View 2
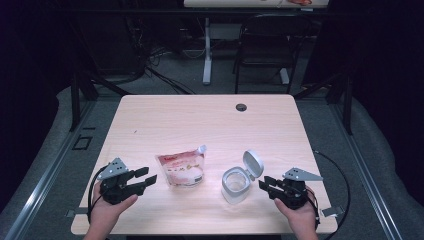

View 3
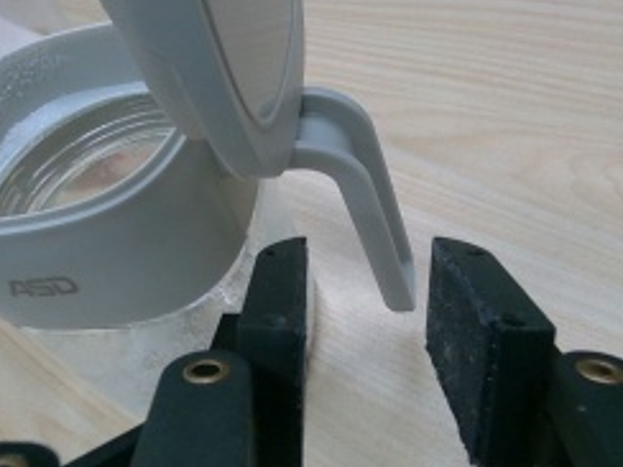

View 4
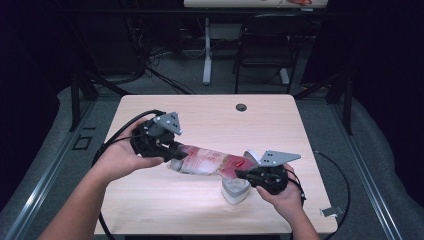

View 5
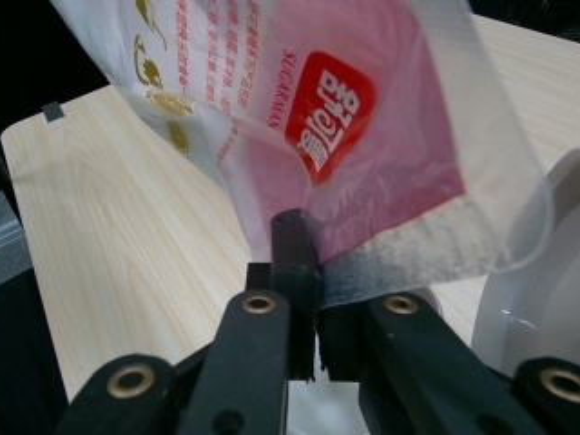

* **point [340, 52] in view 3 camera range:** 31.0 cm
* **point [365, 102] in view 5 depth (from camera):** 7.9 cm
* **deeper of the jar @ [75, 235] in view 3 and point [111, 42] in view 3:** point [111, 42] in view 3
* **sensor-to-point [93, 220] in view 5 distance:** 34.0 cm
